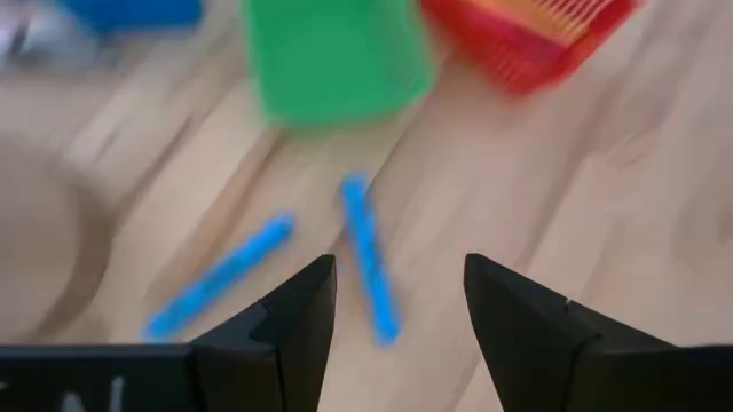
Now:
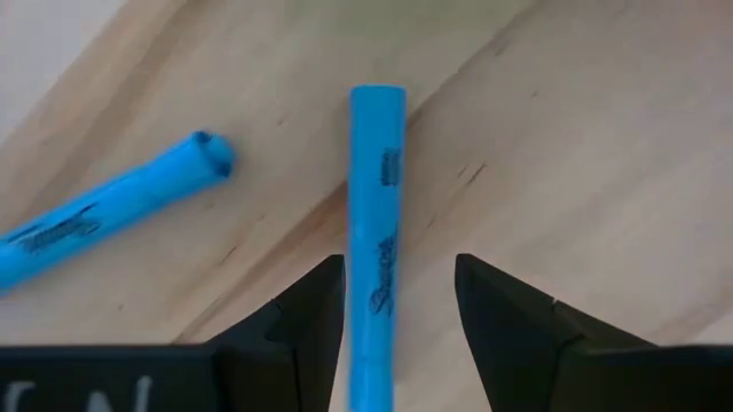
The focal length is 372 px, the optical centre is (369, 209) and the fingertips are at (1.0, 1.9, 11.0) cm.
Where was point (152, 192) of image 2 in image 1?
[259, 247]
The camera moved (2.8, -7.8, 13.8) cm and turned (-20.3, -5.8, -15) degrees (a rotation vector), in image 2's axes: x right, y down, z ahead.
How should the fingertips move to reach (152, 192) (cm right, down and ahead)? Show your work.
Same point in image 1: (259, 247)
Lens distortion: small
With the camera's turn undone = (259, 247) rotated by (20.3, 5.8, 15) degrees = (307, 89)
Parallax in x = 307 - 152 = 155 px
Pixels from centre = 307 - 369 = -62 px
Depth = (focal length * move right - pixels from centre * move ahead) / parallax = (372 * 2.8 - (-62) * 13.8) / 155 = (1041.6 - (-855.6)) / 155 = 1897.2 / 155 = 12.2 cm
Right of the camera = (x - centre x) * depth / focal length = (152 - 369) * 12.2 / 372 = -7.1 cm
Down from the camera = (y - centre y) * depth / focal length = (192 - 209) * 12.2 / 372 = -0.6 cm
Offset = (right, down, depth) - fingertips = (-7.1, -0.6, 12.2) - (1.0, 1.9, 11.0) = (-8.1, -2.5, 1.2) cm
Between the fingers? no
